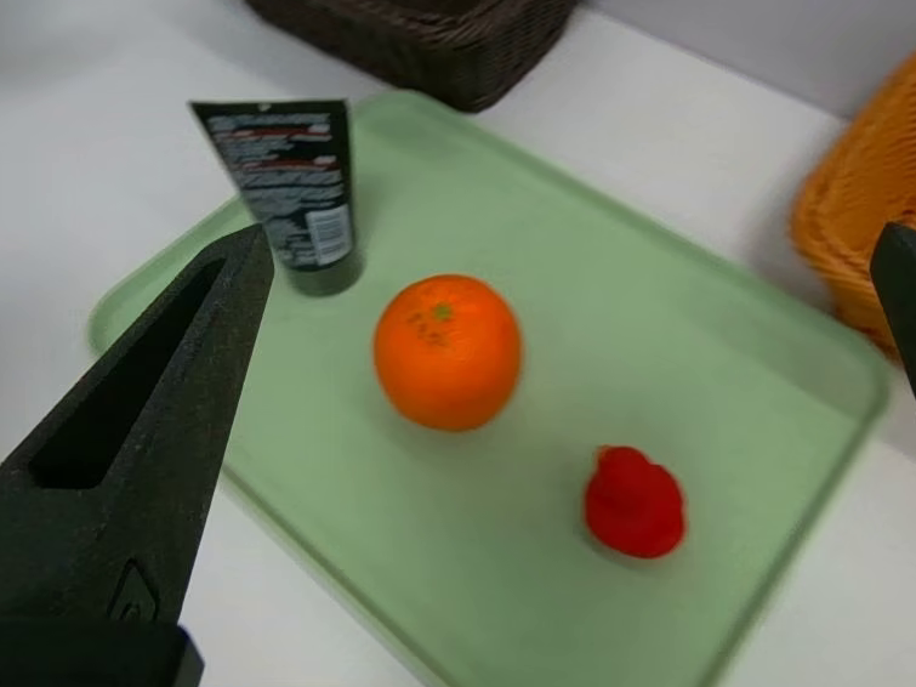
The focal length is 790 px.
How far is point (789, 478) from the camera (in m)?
0.383
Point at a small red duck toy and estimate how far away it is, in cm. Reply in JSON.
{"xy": [632, 504], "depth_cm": 35.2}
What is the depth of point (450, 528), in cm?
37.8
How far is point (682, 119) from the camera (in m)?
0.539
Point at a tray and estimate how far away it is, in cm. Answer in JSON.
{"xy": [686, 367], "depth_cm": 42.3}
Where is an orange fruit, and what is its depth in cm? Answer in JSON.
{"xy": [449, 336], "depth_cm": 35.8}
